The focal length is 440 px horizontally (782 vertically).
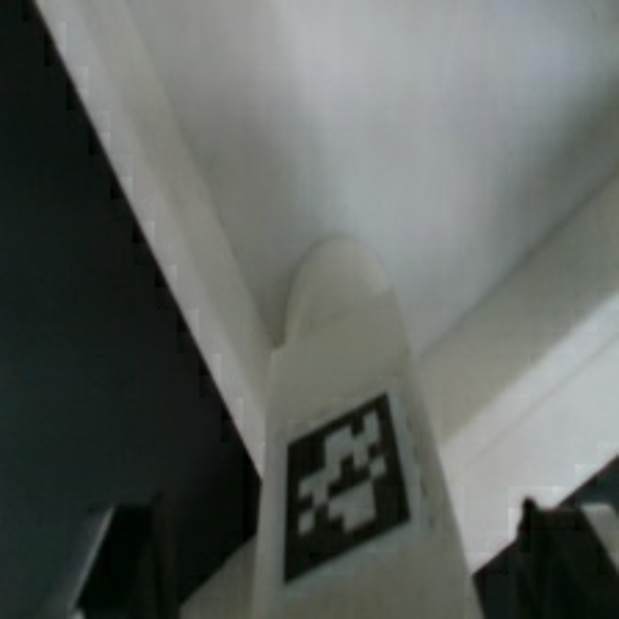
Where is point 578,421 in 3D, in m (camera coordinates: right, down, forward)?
(0.068, 0.017, 0.112)

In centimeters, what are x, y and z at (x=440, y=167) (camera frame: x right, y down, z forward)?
(3.6, -2.2, 12.3)

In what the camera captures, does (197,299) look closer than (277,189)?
Yes

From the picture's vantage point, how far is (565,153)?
12.2cm

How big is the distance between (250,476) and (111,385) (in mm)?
48

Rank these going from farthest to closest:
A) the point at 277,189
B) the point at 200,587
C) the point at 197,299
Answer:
the point at 200,587 → the point at 277,189 → the point at 197,299

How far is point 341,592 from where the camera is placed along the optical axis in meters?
0.07

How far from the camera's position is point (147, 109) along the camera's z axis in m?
0.10

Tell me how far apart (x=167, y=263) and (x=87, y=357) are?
0.177 feet

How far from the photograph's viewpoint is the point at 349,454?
8.1cm

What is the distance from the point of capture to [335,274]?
0.12m

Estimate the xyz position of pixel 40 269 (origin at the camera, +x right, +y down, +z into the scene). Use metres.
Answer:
(-0.081, -0.006, 0.130)

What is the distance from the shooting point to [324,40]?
0.12m

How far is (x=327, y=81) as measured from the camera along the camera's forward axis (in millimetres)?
117

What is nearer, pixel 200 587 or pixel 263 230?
pixel 263 230

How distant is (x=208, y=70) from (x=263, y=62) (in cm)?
1.5

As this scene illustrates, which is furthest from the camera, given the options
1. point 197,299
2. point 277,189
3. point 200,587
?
point 200,587

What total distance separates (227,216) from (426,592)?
84mm

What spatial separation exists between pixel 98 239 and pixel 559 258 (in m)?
0.13

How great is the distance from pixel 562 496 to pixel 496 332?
0.03 meters

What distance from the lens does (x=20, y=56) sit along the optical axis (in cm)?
11.5

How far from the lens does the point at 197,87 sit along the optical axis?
117mm

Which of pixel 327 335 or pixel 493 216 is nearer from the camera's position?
pixel 327 335
